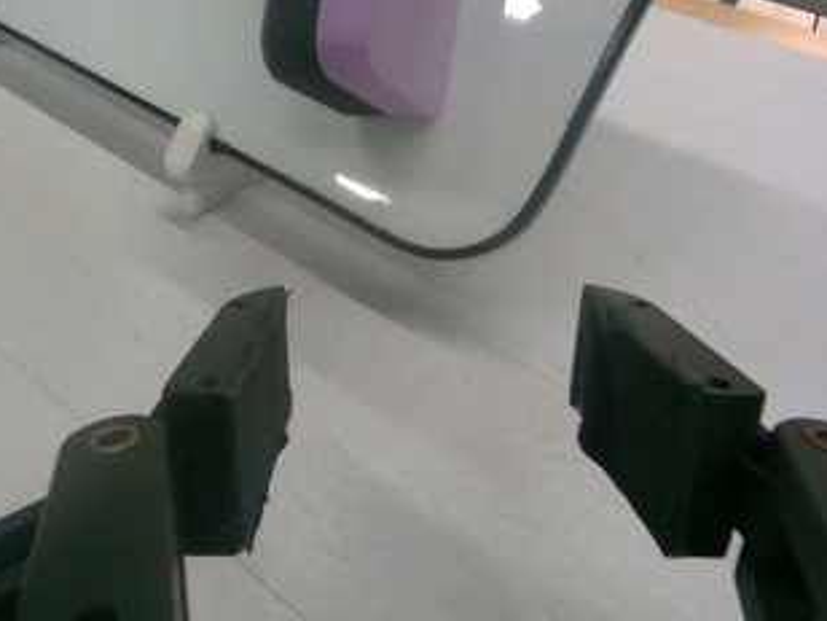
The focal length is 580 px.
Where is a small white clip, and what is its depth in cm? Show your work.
Location: (213, 173)
Edge pixels: (171, 134), (226, 197)
Span in pixels = sqrt((226 - 171)^2 + (197 - 134)^2) = 84 px
Real span: about 2.9 cm
Distance = focal length * real span / span in pixels = 580 * 2.9 / 84 = 20.0 cm
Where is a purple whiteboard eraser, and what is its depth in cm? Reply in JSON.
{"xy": [387, 14], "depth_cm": 12.7}
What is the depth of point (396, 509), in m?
0.146
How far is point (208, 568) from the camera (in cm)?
13.4
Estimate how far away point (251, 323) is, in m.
0.087
